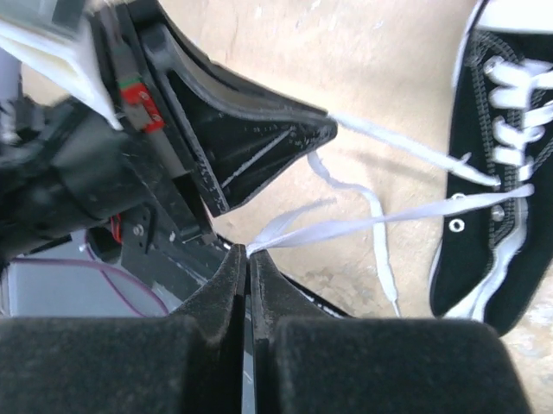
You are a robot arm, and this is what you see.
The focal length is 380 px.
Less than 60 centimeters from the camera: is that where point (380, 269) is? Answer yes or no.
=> yes
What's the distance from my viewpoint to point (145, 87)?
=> 12.2 centimeters
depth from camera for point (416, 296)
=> 31.7 centimeters
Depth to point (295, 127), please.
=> 19.9 centimeters
